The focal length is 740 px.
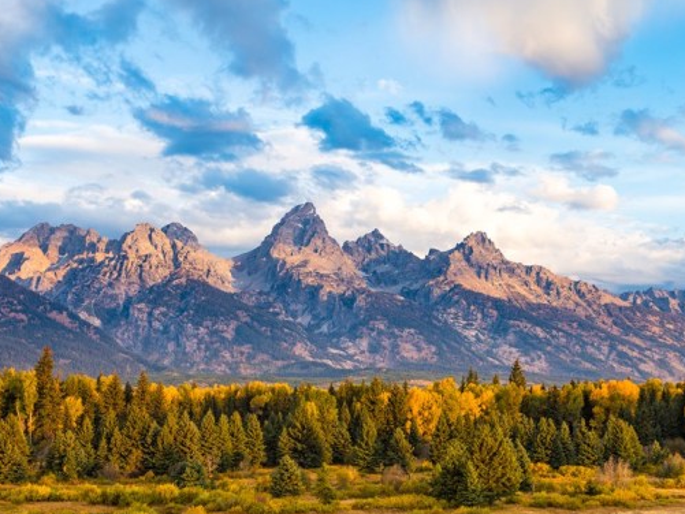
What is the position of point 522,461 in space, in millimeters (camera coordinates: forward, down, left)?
(78407, 21967, -19298)

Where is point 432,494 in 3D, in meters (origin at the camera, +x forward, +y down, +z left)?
(68.08, 22.13, -8.39)

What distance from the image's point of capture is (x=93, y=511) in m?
62.3

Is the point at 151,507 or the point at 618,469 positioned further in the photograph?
the point at 618,469

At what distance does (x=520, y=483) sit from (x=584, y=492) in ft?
20.2

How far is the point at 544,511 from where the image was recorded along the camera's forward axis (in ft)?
195

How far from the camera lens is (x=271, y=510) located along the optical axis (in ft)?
202

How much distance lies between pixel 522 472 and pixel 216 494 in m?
30.3

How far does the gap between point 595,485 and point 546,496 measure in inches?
264

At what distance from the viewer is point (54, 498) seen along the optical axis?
74.1m

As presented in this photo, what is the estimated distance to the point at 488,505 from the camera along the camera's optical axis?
6456 cm

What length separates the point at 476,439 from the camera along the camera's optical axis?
67.7m

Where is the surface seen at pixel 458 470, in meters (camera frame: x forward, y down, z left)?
(66.63, 19.53, -10.56)

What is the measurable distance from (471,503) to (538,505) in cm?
573

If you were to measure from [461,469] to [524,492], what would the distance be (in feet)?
37.3

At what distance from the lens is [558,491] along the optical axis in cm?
7162

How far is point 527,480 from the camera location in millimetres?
75318

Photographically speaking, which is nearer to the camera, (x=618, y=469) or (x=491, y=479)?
(x=491, y=479)

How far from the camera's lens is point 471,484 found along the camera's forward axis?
211 ft

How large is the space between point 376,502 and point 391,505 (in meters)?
1.72

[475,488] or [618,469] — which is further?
[618,469]
